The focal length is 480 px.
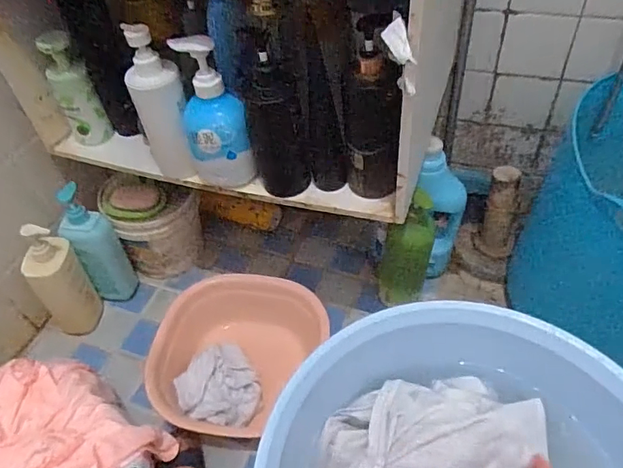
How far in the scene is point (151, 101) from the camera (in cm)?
63.5

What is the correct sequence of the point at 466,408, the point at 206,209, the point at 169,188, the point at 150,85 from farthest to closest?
the point at 206,209, the point at 169,188, the point at 150,85, the point at 466,408

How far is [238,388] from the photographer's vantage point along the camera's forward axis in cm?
77.8

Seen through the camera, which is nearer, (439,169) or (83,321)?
(439,169)

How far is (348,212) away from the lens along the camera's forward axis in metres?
0.630

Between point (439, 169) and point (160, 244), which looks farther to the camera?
point (160, 244)

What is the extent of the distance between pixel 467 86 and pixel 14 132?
0.807 metres

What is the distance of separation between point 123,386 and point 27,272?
28.0 centimetres

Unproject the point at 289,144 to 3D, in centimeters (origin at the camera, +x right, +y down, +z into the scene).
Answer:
(-2.9, -12.0, 63.9)

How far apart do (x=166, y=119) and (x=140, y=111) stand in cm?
3.6

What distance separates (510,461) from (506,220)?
52.4 cm

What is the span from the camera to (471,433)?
505 millimetres

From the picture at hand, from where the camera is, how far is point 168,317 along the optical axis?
31.68 inches

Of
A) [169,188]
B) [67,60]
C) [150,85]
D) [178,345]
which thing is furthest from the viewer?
[169,188]

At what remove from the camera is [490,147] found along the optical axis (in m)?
0.999

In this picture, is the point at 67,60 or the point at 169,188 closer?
the point at 67,60

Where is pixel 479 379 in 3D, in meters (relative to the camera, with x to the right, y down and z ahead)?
(0.198, 0.171, 0.563)

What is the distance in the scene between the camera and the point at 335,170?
2.101 feet

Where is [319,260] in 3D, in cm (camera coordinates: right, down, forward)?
(1.6, 5.7, 103.6)

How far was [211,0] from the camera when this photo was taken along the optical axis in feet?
1.898

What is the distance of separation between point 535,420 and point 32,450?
0.609 m

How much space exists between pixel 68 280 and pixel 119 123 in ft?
0.946

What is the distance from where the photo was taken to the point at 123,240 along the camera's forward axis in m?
0.900
